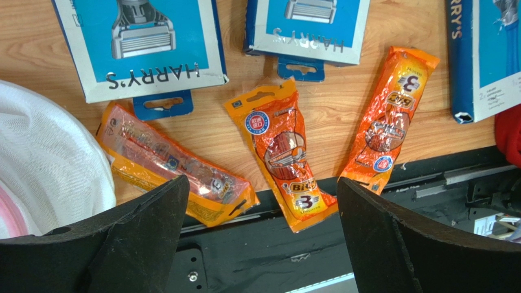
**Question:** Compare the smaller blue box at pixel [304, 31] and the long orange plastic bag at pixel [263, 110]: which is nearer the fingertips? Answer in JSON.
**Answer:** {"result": "long orange plastic bag"}

